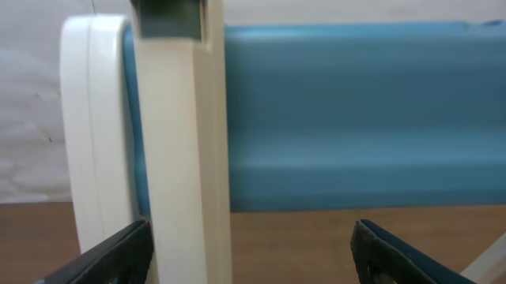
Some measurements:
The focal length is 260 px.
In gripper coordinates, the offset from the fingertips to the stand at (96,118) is 2 in to the left, 2 in up and 0 in forward.
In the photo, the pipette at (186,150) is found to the left of the gripper.
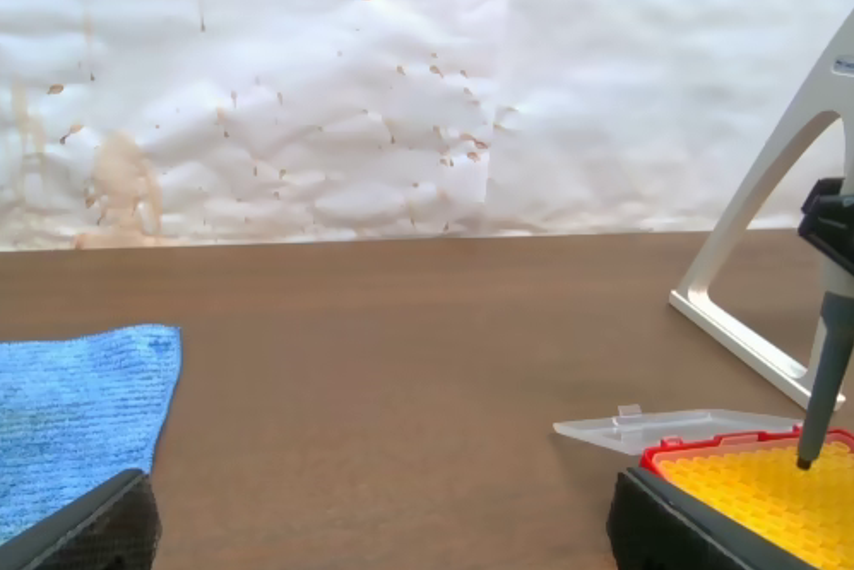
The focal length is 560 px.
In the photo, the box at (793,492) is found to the right of the gripper.
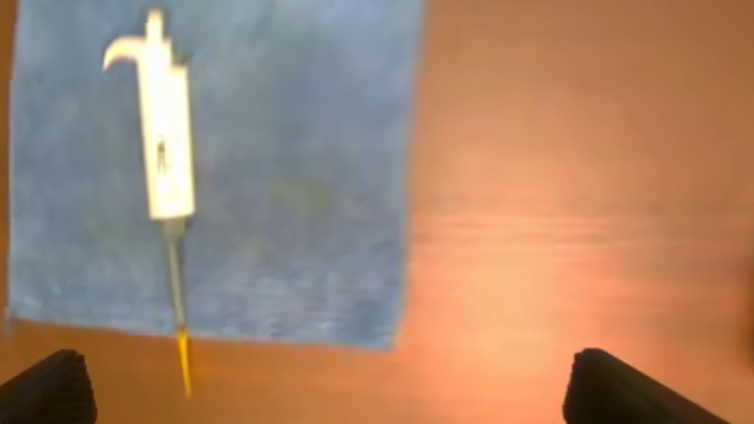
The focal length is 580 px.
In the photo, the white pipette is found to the left of the gripper.
